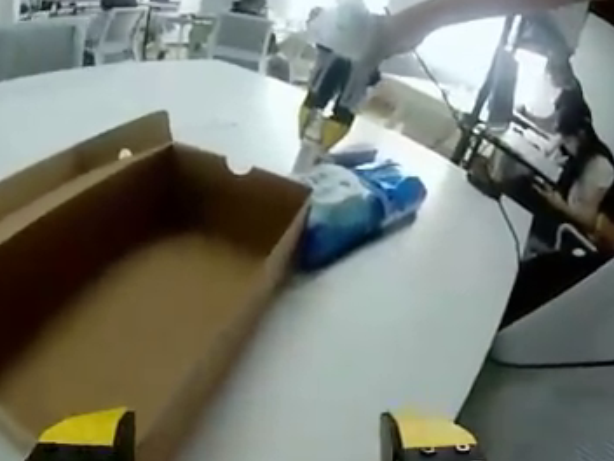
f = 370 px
What's the distance from my viewpoint to the point at (335,273) (inches)? Roughly is fine. Return JSON. Answer: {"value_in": 16}
How much farther away does the point at (96,35) sit than the point at (459,392) (inches)? Roughly is fine. Return JSON. Answer: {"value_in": 67}
the point at (159,109) or the point at (292,238) nearer to camera
Return JSON. Answer: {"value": "point at (292,238)"}
How much distance separates the camera from the point at (49,147) (inches)? Roughly is fine. Return JSON. Answer: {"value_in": 18}
Can you tell how far the point at (334,318) is from the camera (inches)? Roughly is fine. Return JSON. Answer: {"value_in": 13}
